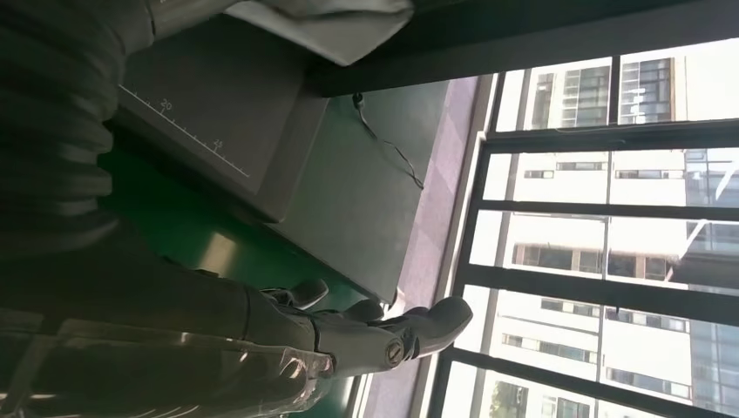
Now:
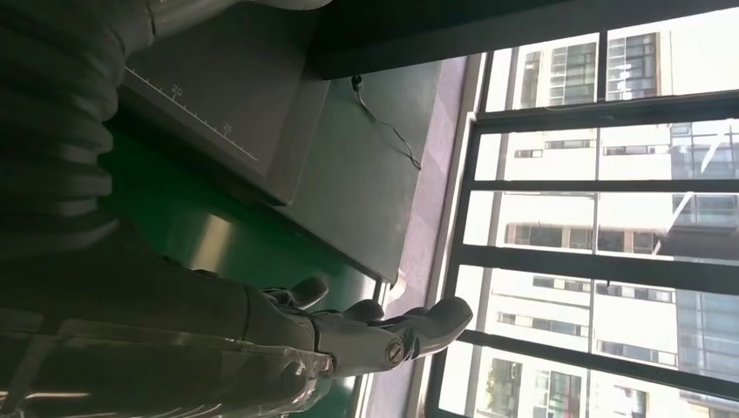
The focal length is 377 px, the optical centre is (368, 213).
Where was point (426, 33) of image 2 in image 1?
[423, 54]
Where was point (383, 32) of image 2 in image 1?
[381, 52]
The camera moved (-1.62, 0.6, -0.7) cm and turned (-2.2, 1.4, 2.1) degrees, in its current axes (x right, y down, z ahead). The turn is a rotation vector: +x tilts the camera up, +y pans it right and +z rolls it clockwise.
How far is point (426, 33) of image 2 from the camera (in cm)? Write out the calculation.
In image 1: (423, 54)
Lens distortion: small
Corrected for the turn = (423, 54) rotated by (2.2, -1.4, -2.1) degrees = (408, 35)
Shift in x = 408 - 426 = -18 px
Pixels from centre = 408 - 368 = 40 px
Depth = (focal length * move right - pixels from centre * move ahead) / shift = (377 * (-1.62) - 40 * (-0.7)) / (-18) = (-610.74 - (-28)) / (-18) = -582.74 / (-18) = 32.4 cm
